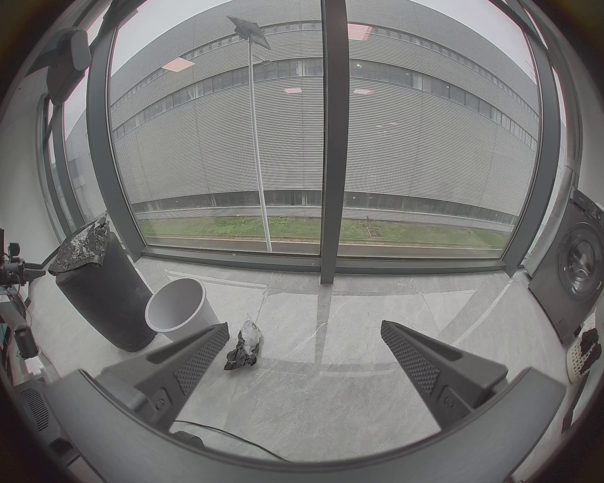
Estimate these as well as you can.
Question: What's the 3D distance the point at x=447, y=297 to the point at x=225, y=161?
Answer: Best guess: 1.320 m.

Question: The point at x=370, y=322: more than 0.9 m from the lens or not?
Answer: no

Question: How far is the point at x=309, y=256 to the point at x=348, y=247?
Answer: Around 0.226 m, point to point.

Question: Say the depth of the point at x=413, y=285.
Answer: About 0.741 m from the camera.

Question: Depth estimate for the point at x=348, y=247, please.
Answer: I'd say 0.881 m.

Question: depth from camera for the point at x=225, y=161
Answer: Depth: 0.696 m.

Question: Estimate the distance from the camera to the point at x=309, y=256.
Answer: 0.913 m.

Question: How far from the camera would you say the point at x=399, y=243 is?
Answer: Roughly 0.839 m.

